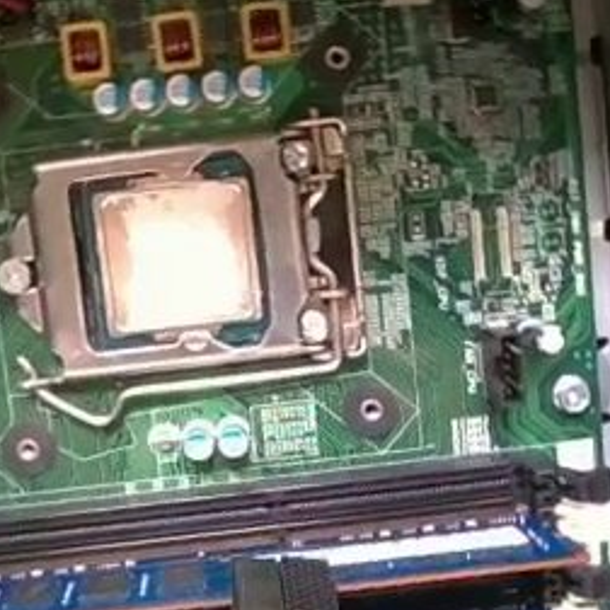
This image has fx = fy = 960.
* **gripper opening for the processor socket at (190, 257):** 51 mm
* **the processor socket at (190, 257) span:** 72 mm
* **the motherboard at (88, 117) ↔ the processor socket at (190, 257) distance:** 36 mm
